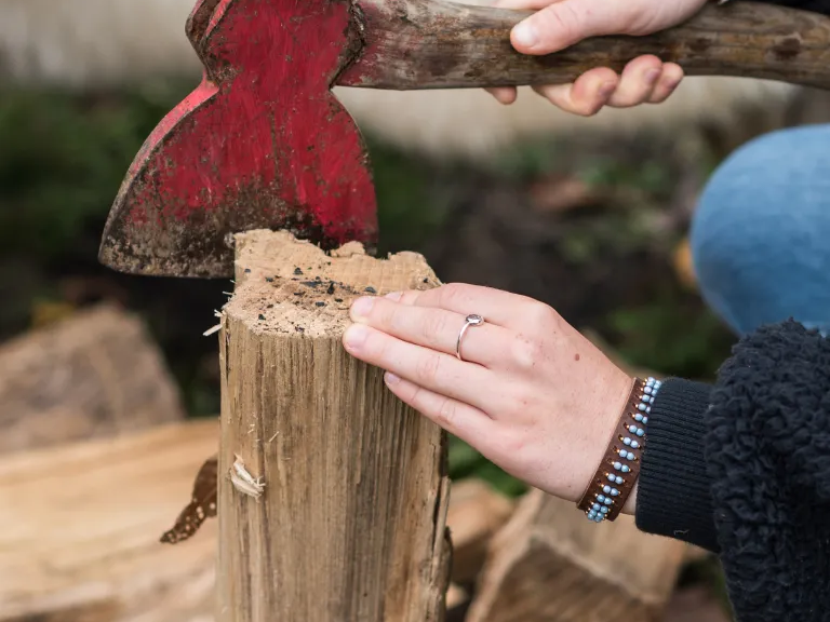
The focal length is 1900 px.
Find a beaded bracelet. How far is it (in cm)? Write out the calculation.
Location: (620, 457)
Edges: (597, 519), (651, 378)
Size in the image = √((651 - 597)² + (519 - 378)²) = 151 px
Real size ≈ 5.8 cm
Depth = focal length · real size / size in the image = 1900 · 5.8 / 151 = 73.0 cm
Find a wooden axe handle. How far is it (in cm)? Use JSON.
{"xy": [696, 48], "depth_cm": 87.7}
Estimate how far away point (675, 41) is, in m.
0.87
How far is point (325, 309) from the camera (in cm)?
75.8
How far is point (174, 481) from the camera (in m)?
1.19
